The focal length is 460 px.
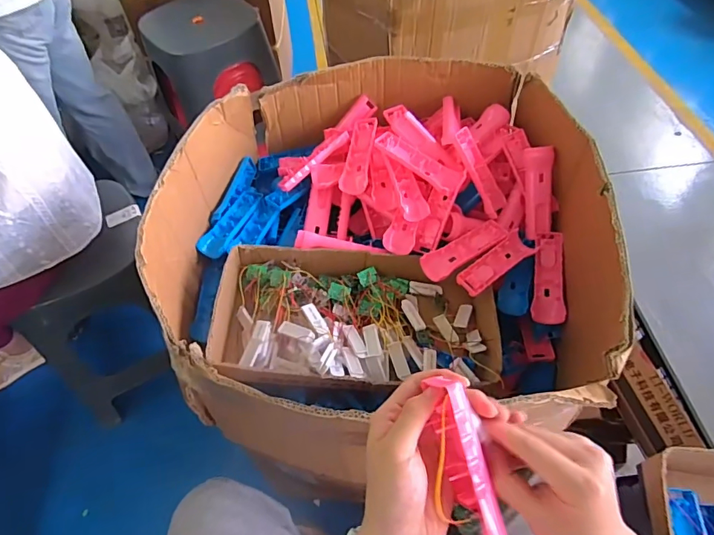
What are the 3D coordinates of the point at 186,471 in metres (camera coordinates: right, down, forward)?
(-0.456, 0.545, 1.226)

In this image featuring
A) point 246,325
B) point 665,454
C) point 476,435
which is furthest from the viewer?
point 246,325

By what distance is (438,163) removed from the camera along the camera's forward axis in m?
0.811

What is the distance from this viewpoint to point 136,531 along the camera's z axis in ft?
3.709

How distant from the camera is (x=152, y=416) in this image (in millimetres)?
1246

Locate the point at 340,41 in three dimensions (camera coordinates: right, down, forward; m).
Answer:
(-0.049, -0.658, 1.342)

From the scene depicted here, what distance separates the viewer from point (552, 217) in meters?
0.827

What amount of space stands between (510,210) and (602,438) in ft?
1.998

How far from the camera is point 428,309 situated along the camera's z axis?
2.545 feet

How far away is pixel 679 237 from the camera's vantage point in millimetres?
1707

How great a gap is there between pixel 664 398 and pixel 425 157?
62.6 cm

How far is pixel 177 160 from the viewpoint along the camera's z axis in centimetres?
70.9

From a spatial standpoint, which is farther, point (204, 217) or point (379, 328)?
point (204, 217)

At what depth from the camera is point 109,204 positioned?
101.4 cm

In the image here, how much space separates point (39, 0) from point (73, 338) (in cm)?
90.2

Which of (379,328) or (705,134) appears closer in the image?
(379,328)

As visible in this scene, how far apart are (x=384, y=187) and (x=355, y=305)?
226 millimetres

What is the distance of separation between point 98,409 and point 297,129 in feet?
2.918

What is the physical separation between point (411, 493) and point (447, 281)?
52.3 cm

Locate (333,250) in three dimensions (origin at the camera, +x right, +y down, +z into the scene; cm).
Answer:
(-4.0, -2.9, 77.9)

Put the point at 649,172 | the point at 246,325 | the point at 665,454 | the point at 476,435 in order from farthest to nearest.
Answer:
1. the point at 649,172
2. the point at 246,325
3. the point at 665,454
4. the point at 476,435

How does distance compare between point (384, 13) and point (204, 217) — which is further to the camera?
point (384, 13)

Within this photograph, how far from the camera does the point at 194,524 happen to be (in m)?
0.630
